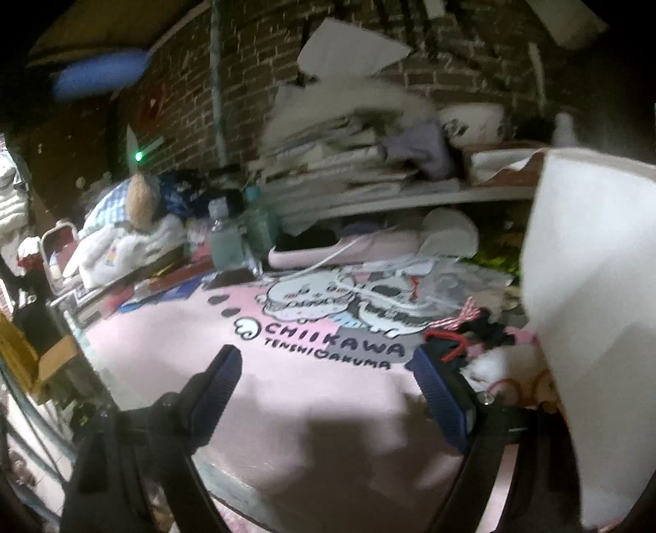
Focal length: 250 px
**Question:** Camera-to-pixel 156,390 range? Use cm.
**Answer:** Approximately 15.3 centimeters.

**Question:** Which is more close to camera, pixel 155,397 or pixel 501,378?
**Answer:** Pretty sure it's pixel 501,378.

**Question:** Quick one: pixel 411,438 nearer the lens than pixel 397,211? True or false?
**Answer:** True

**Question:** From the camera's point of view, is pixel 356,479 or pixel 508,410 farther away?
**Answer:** Probably pixel 356,479.

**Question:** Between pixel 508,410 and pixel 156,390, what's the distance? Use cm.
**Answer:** They're about 22.5 centimeters apart.

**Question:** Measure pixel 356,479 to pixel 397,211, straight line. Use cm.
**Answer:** About 34.0 centimeters, straight-line.

